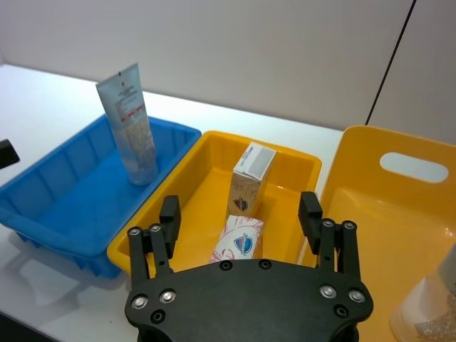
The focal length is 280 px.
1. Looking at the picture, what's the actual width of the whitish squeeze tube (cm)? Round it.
5
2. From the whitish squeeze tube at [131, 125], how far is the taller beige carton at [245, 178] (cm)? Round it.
16
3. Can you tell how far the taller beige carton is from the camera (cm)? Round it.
32
